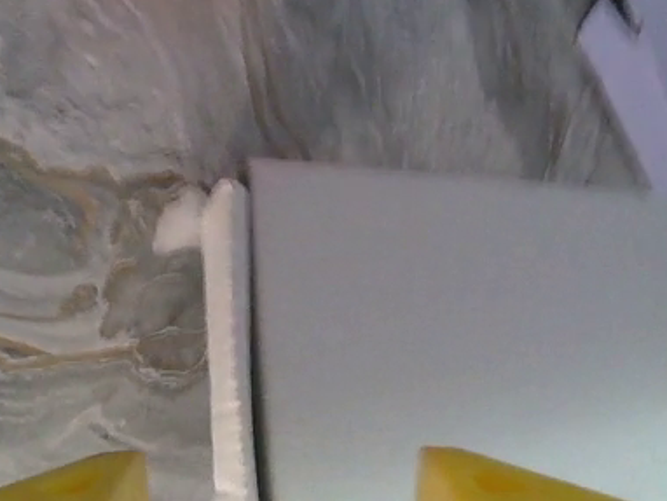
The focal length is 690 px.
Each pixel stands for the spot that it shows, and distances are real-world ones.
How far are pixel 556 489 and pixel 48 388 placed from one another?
0.114m

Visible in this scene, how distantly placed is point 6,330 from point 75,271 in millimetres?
20

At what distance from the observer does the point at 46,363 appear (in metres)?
0.149

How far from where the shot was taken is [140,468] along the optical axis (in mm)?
88

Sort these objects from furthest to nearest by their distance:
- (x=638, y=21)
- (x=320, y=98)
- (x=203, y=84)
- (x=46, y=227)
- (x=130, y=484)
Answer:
(x=638, y=21)
(x=320, y=98)
(x=203, y=84)
(x=46, y=227)
(x=130, y=484)

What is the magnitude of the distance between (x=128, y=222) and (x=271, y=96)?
0.054 metres

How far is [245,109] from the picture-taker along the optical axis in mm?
177

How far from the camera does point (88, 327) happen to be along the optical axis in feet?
0.508

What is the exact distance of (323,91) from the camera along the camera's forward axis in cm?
19.7

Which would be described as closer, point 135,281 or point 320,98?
point 135,281

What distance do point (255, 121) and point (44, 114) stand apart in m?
0.059

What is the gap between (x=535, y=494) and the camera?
7.7cm

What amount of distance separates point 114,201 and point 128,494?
8.7 centimetres

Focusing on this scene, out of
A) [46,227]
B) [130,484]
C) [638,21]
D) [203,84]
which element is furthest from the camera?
[638,21]

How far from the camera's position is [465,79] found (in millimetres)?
251

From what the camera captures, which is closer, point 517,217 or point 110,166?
point 110,166

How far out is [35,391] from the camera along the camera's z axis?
14.8 centimetres

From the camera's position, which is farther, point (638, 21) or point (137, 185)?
point (638, 21)

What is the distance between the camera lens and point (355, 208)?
0.172 metres

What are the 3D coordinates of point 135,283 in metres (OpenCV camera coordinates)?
(-0.048, 0.008, 0.162)

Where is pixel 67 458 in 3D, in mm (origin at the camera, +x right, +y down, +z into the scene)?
(-63, 49, 158)

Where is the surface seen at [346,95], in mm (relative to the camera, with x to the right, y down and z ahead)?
(4, -46, 205)

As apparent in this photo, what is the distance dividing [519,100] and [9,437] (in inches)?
8.82
